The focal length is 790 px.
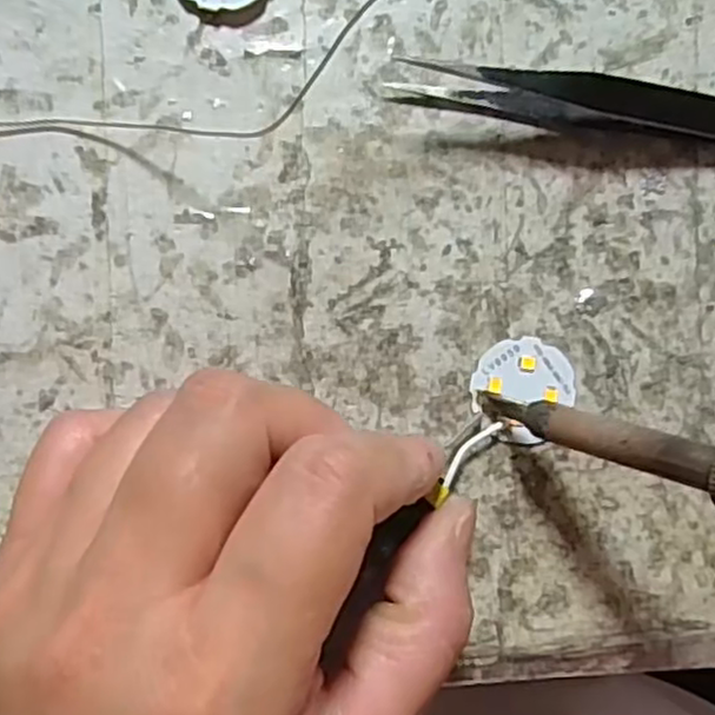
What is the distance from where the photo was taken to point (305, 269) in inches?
7.07

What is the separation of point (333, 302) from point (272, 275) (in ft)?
0.050

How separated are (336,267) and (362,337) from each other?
1.7cm

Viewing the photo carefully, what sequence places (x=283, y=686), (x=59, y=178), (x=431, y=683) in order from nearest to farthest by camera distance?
(x=283, y=686) → (x=431, y=683) → (x=59, y=178)

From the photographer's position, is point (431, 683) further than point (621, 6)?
No

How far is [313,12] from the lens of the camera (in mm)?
179

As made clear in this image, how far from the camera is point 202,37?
178mm

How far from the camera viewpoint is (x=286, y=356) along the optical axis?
180 millimetres

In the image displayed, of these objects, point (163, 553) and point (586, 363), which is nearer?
point (163, 553)

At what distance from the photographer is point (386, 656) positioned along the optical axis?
0.154 m

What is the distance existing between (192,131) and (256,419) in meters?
0.077

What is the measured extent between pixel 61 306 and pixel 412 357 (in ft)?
0.264

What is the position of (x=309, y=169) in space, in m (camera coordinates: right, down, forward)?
(-0.011, -0.043, 0.180)

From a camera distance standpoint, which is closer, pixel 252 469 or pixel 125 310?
pixel 252 469

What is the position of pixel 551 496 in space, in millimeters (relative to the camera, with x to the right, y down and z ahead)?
(45, 32, 184)

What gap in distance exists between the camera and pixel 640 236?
0.607ft

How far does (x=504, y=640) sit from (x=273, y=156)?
0.123 m

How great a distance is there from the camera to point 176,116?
0.178 m

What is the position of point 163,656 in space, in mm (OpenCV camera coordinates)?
(-30, 46, 121)

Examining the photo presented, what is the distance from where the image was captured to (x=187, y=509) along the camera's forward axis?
12.9 cm

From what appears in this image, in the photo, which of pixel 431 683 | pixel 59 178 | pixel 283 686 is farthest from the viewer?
pixel 59 178

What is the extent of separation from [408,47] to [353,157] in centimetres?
2.9

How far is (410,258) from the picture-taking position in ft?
0.596
